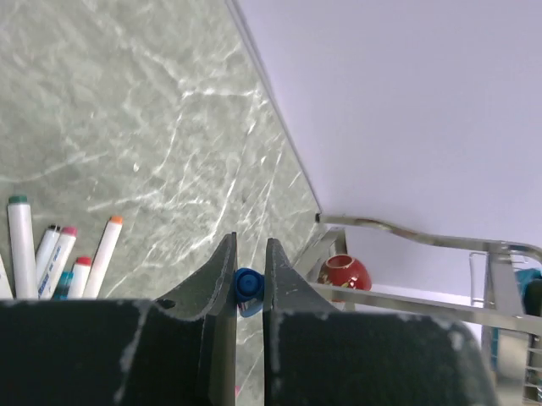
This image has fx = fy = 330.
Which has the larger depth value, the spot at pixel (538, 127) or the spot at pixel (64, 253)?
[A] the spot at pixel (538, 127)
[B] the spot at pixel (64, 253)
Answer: [A] the spot at pixel (538, 127)
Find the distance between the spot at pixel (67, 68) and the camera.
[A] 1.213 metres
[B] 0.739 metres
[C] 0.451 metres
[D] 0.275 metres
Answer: [D] 0.275 metres
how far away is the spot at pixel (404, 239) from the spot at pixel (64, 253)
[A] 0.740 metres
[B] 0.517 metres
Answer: [A] 0.740 metres
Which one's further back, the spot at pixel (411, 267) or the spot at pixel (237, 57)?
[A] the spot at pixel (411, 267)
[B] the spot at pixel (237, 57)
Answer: [A] the spot at pixel (411, 267)
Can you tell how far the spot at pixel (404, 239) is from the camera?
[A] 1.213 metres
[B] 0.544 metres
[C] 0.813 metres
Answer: [C] 0.813 metres
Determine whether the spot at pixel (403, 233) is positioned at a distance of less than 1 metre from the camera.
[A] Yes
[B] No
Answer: [A] Yes
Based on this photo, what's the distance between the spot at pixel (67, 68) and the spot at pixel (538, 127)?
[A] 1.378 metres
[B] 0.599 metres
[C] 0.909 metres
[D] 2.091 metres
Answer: [B] 0.599 metres
